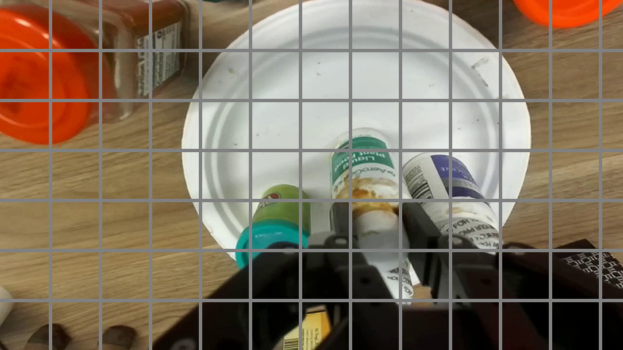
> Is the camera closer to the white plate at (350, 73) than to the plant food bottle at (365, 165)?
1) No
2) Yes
1
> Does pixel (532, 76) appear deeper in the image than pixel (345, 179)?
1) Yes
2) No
1
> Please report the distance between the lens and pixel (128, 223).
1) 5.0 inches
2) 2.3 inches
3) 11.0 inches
3
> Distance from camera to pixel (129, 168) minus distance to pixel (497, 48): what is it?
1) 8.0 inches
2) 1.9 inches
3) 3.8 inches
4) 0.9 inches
2
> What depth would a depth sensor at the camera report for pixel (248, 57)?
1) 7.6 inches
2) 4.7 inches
1
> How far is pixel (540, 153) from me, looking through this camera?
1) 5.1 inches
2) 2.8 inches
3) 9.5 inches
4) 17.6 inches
3
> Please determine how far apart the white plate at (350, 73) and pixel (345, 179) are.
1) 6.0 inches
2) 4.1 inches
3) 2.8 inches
3
